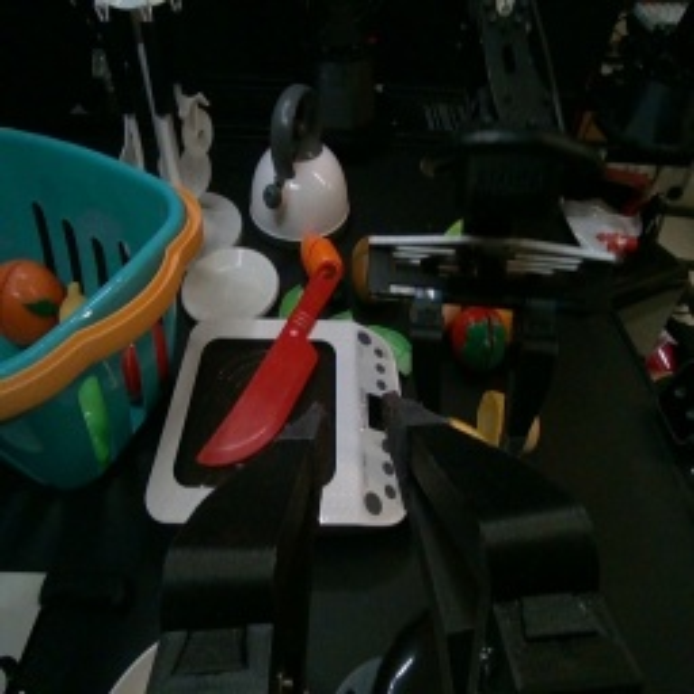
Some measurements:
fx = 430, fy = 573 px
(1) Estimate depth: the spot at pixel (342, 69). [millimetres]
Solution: 620
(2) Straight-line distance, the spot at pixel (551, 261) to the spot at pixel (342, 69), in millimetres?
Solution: 494
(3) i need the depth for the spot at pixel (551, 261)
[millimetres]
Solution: 226
